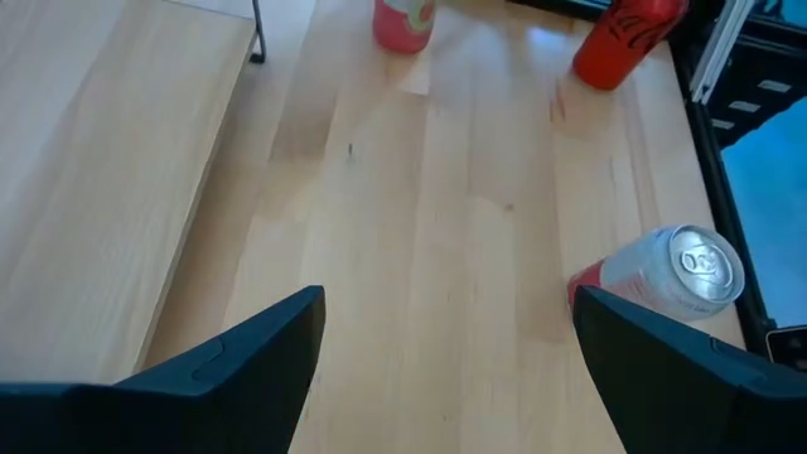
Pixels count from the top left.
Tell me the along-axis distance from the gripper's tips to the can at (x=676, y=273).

Approx. 5.3 in.

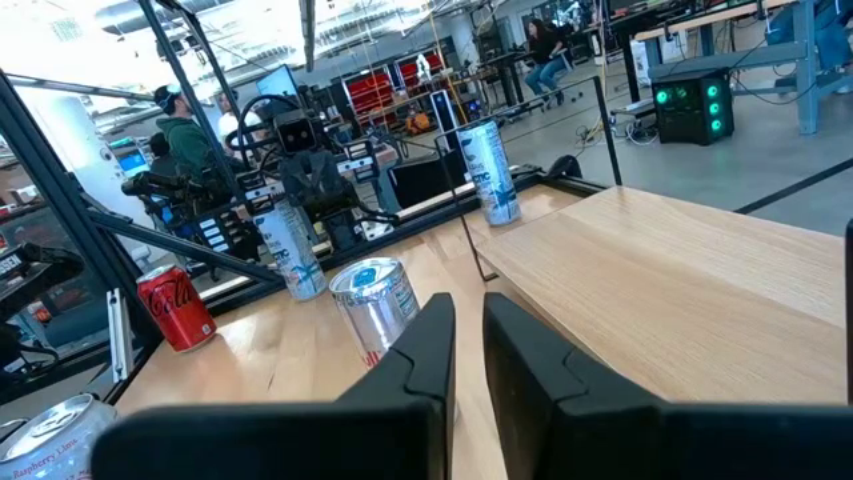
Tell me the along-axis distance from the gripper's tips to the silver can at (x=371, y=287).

Approx. 6.1 in.

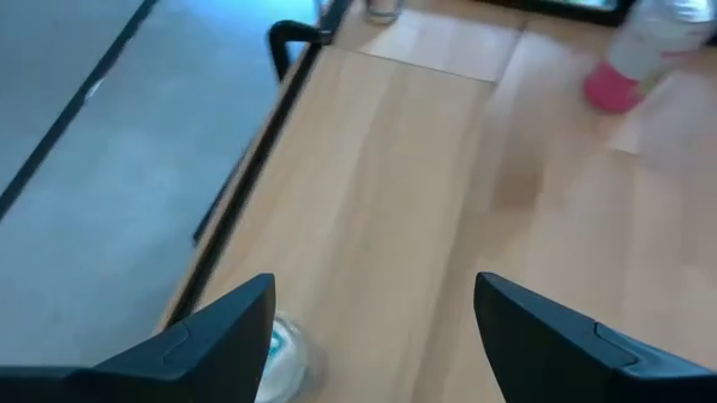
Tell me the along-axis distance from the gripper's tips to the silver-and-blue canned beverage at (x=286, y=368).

Approx. 2.3 in.

